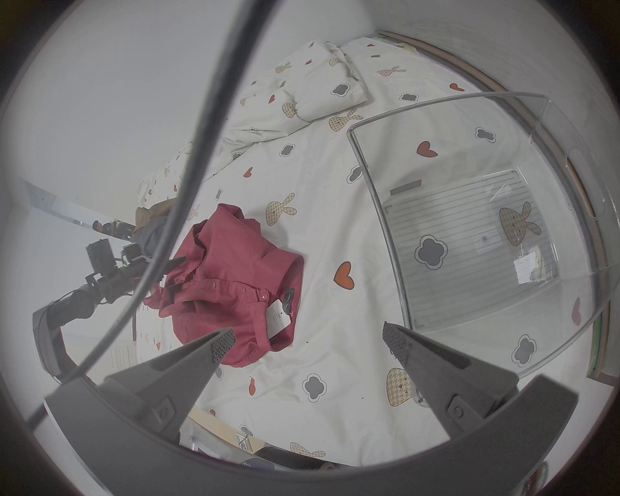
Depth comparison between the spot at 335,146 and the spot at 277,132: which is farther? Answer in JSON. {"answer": "spot at 277,132"}
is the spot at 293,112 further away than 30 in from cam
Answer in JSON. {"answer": false}
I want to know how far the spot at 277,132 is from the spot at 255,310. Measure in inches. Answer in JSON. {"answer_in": 18.1}
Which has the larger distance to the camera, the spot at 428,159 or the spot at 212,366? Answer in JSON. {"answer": "spot at 428,159"}
